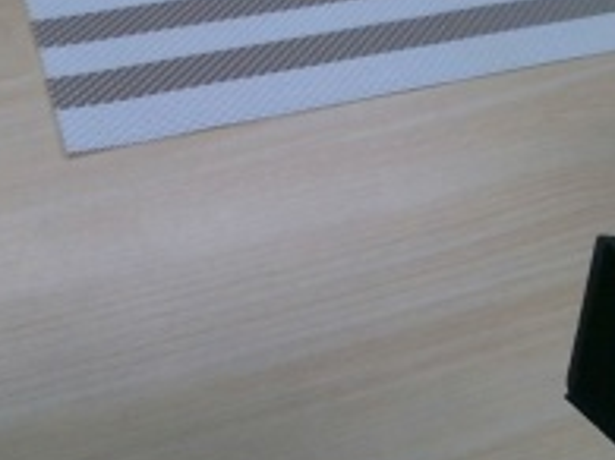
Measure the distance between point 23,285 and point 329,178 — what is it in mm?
79

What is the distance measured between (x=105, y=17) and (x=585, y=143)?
0.14 meters

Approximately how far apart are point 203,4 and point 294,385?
0.379 ft

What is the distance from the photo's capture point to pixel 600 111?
0.686 ft

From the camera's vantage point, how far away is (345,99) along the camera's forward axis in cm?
19.1

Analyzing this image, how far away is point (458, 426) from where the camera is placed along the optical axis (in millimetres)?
151

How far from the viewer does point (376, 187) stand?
0.585ft

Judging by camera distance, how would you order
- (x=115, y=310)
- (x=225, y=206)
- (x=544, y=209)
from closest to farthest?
(x=115, y=310) < (x=225, y=206) < (x=544, y=209)

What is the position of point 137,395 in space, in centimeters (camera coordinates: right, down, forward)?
(-3.5, 3.4, 13.7)

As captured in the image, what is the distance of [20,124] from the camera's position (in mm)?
164

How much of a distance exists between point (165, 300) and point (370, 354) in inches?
1.82

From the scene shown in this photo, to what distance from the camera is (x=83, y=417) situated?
132 millimetres

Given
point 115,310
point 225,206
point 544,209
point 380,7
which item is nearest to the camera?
point 115,310

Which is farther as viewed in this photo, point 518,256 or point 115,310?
point 518,256

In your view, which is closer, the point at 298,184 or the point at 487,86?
the point at 298,184

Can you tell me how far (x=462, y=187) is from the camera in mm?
184

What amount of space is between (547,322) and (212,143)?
3.51 inches

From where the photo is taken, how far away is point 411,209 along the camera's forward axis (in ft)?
0.58

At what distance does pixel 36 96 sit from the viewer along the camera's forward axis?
17.0 centimetres

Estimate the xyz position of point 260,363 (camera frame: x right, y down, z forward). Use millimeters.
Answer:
(-11, 29, 147)

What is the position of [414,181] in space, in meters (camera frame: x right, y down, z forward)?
(0.026, -0.012, 0.182)
